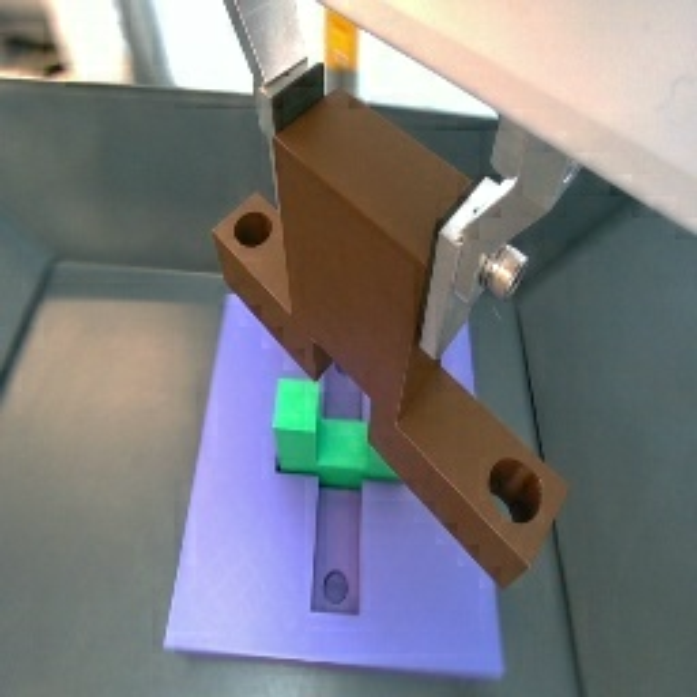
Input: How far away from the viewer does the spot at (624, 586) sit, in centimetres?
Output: 31.8
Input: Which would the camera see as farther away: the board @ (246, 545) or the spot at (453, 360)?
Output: spot at (453, 360)
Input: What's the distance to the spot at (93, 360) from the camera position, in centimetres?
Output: 42.7
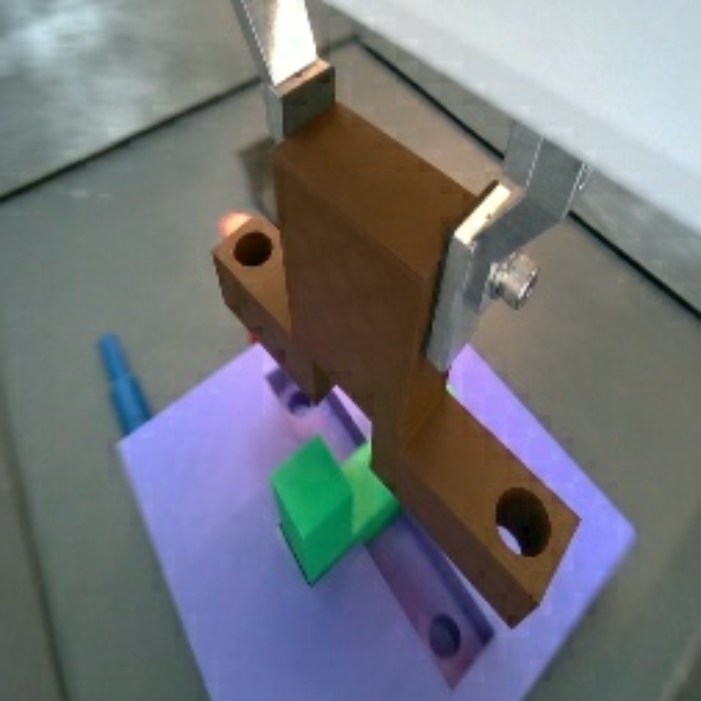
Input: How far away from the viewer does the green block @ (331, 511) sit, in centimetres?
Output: 20.3
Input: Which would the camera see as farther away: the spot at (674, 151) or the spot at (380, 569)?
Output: spot at (380, 569)
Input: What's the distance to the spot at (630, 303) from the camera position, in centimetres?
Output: 40.8
